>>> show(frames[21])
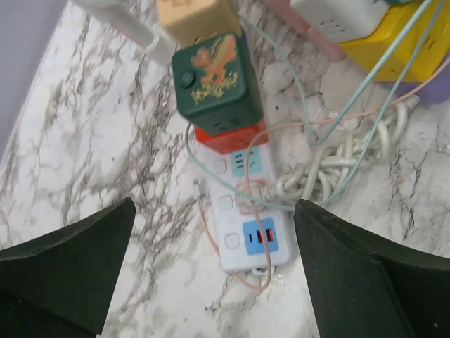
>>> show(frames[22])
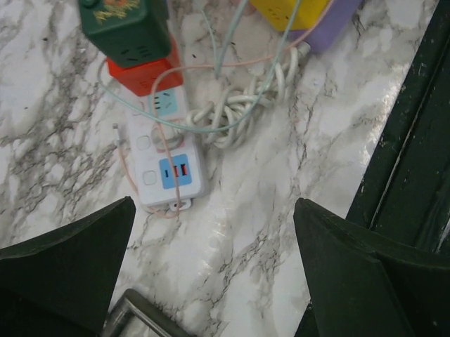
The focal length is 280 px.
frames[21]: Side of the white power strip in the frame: right.
